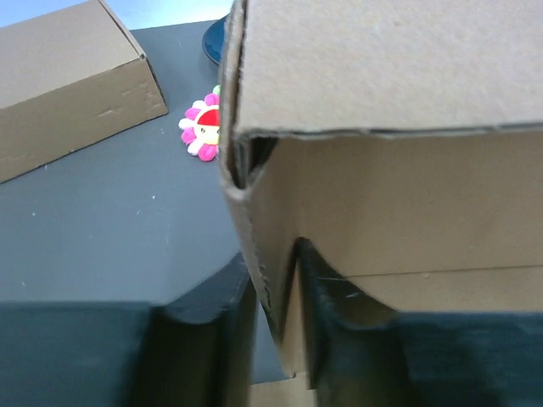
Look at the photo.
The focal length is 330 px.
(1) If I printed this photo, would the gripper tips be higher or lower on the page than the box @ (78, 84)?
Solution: lower
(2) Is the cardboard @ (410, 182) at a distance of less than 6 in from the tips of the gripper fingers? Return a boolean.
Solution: true
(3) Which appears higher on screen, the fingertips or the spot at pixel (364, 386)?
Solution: the fingertips
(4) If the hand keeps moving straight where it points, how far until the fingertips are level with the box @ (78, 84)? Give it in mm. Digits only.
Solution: 186
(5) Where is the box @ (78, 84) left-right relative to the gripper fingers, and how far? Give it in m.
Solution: left by 0.178
